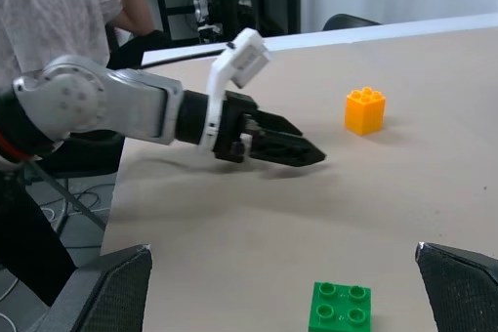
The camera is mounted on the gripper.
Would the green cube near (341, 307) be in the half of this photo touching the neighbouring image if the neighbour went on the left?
no

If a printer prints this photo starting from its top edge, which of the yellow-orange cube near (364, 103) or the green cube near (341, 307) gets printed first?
the yellow-orange cube

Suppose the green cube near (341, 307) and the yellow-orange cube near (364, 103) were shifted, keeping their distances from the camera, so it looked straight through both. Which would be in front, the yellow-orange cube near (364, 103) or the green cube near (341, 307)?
the green cube

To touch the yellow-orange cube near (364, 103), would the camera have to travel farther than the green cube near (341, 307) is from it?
yes

